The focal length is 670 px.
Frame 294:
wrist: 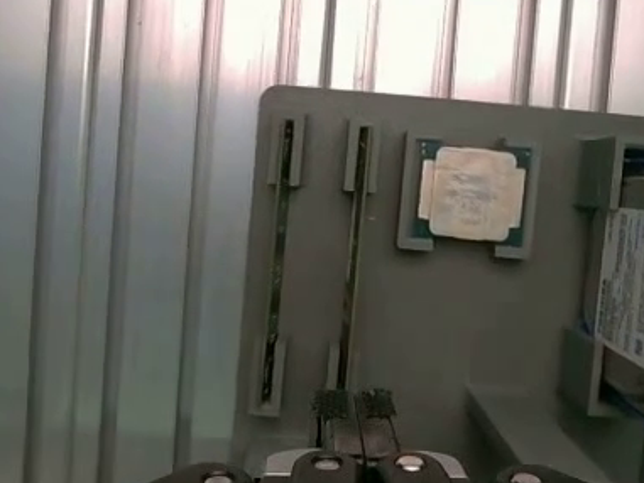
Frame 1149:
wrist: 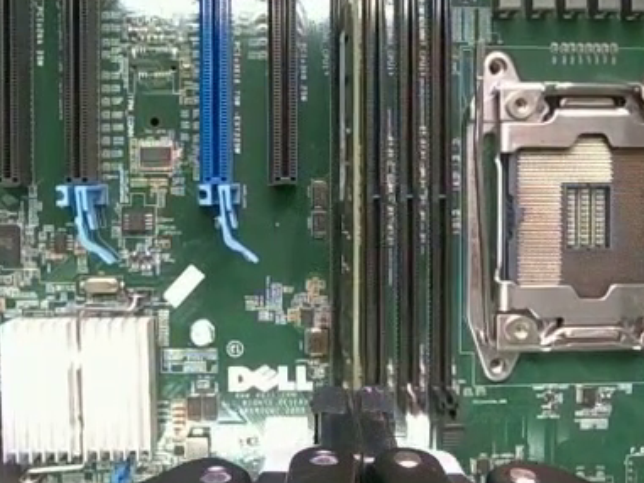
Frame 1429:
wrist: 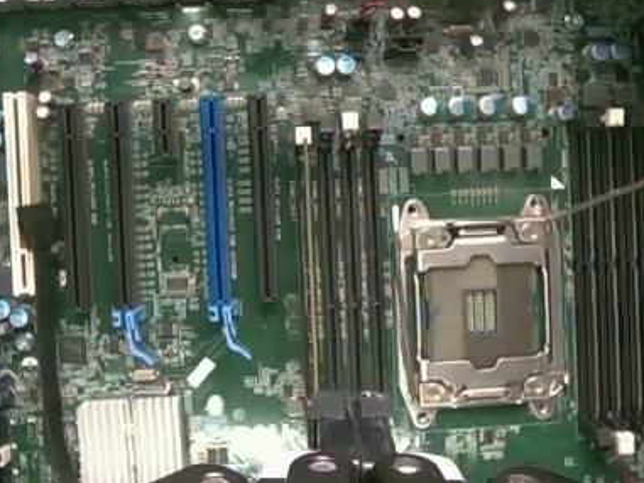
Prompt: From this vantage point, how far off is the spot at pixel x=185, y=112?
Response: 289 mm.

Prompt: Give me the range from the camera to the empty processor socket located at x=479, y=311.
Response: It's roughly 302 mm from the lens.

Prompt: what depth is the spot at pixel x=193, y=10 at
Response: Depth: 287 mm.

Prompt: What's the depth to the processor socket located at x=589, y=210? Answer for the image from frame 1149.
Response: The processor socket located at x=589, y=210 sits about 210 mm away.

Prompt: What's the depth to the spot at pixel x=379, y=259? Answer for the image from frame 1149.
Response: It's roughly 206 mm from the lens.

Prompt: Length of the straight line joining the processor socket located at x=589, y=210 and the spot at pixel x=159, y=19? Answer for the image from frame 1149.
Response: About 146 mm.

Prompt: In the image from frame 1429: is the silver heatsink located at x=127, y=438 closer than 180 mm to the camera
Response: no

